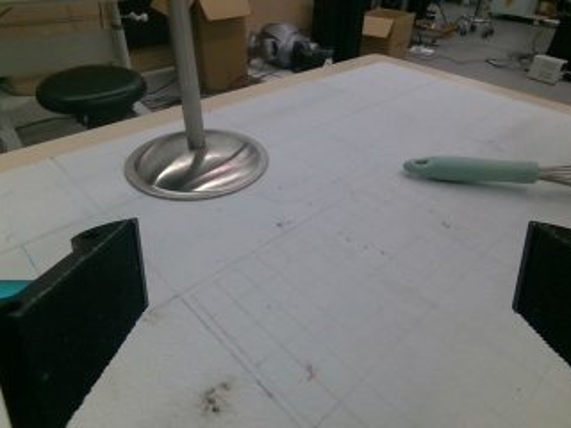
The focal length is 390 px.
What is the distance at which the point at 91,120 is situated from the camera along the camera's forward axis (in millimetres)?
1150

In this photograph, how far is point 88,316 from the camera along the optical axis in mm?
71

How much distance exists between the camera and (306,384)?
0.22 metres

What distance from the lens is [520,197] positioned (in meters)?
0.38

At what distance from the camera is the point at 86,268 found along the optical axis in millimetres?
71

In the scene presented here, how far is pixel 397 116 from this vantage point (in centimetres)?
52.7

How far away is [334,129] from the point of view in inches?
19.33

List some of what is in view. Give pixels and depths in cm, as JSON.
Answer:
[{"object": "whisk handle", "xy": [471, 168], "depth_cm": 38.1}]

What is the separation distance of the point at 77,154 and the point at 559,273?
45.4 cm

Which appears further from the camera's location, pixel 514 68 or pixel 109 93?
pixel 514 68

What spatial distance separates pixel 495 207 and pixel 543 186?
80mm

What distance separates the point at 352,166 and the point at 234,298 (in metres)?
0.21

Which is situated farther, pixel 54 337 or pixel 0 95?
pixel 0 95

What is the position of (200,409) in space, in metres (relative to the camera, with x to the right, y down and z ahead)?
(-0.046, 0.105, 0.208)

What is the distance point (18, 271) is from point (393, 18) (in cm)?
265.4

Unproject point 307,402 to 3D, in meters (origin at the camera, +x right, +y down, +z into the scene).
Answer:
(0.012, 0.104, 0.212)

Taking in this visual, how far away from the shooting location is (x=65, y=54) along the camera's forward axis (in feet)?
5.65
